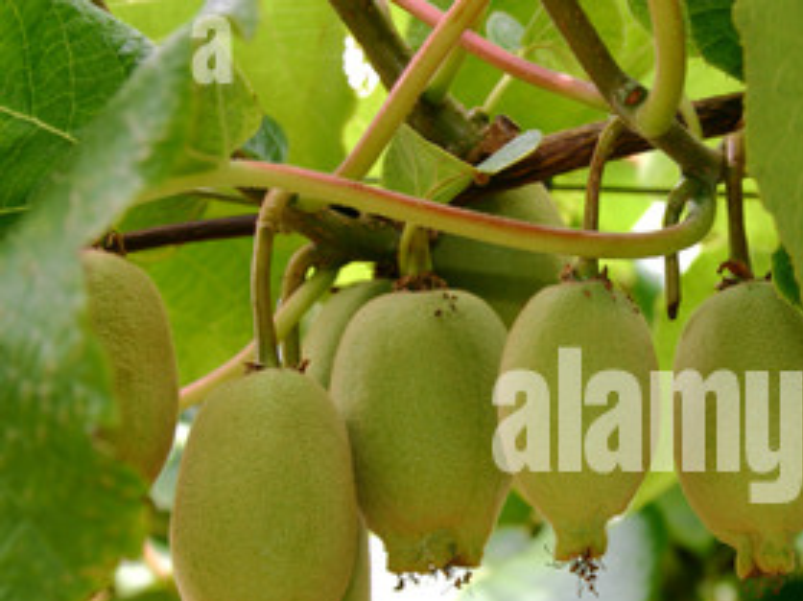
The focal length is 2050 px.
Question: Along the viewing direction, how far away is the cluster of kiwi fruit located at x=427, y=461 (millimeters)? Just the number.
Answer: 392

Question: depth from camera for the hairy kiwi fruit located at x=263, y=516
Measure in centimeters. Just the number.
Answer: 37.5

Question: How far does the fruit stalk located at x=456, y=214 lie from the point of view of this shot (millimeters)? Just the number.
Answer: 387

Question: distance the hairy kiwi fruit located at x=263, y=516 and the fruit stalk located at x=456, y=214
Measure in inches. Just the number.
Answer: 2.7

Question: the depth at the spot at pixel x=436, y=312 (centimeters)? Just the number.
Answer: 40.2

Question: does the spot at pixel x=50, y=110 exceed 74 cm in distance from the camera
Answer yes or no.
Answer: no

